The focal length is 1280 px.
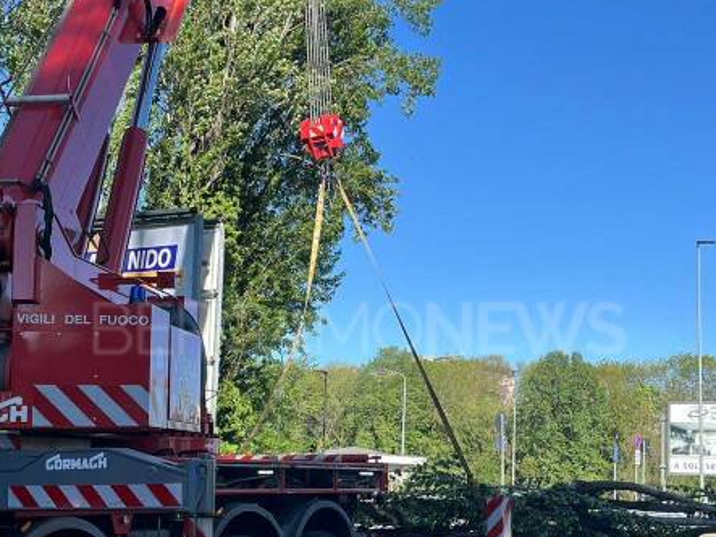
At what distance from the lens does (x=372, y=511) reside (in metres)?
15.4

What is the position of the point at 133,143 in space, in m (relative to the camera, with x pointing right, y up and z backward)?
(-2.07, 1.15, -11.83)

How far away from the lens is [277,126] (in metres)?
25.9

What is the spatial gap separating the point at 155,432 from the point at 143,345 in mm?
801

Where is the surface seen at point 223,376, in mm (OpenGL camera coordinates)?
(-2658, -2133, -25241)

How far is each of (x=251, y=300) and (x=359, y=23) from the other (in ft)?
22.2

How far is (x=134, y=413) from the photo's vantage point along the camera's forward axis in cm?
960

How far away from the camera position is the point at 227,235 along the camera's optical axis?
23.9m

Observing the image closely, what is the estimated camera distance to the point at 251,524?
37.4 feet

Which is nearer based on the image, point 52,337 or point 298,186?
point 52,337

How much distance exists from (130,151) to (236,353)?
14.0 metres

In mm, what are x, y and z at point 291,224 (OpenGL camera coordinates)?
(-1394, 922, -26902)

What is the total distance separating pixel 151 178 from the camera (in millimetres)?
24547

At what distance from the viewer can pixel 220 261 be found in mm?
18182

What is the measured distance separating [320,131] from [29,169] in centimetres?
816

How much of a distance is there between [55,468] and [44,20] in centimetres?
1400

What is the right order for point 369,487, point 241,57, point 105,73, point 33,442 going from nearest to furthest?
point 33,442 < point 105,73 < point 369,487 < point 241,57

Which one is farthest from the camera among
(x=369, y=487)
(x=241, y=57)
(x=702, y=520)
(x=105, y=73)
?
(x=241, y=57)

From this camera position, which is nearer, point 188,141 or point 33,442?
point 33,442

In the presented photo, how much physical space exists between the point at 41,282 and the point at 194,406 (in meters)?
1.96

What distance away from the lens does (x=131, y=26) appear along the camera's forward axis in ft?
37.6

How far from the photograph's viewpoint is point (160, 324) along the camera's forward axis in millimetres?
9866

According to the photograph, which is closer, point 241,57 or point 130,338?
point 130,338
